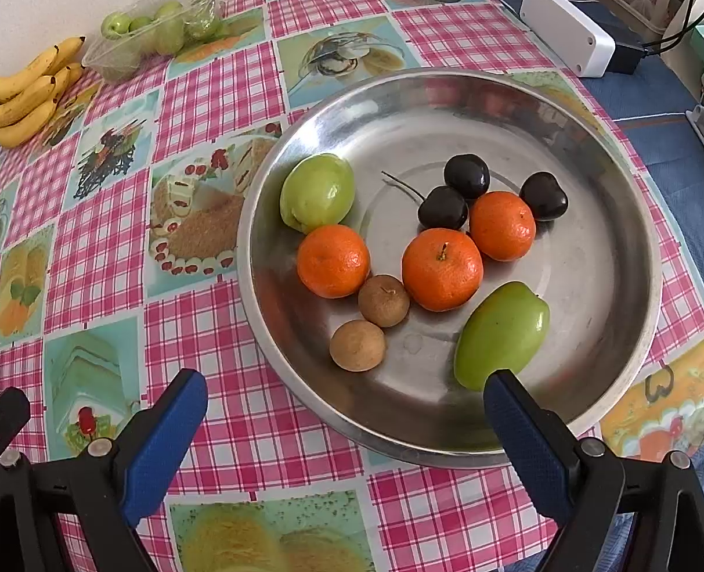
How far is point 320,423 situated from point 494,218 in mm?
136

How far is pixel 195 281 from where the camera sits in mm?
210

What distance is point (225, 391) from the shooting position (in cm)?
18.3

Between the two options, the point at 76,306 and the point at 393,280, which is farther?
the point at 76,306

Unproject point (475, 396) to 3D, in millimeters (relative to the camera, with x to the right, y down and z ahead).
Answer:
(62, 56, 165)

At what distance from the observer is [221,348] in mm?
193

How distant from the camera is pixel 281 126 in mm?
243

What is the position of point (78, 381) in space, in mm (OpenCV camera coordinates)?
(-199, 72, 196)

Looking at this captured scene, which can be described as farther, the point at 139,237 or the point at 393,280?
the point at 139,237

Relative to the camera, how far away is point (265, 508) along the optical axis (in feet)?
0.515

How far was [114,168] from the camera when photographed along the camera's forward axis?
0.264 metres

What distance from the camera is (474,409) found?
0.526 feet

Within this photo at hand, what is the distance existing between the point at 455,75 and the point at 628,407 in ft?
0.760

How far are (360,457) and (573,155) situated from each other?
220mm

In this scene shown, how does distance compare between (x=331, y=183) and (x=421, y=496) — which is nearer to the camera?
(x=421, y=496)

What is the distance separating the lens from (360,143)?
220 millimetres

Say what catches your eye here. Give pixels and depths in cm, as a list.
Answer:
- round steel plate (617, 201): 16.6 cm
- white box (565, 29): 21.6 cm
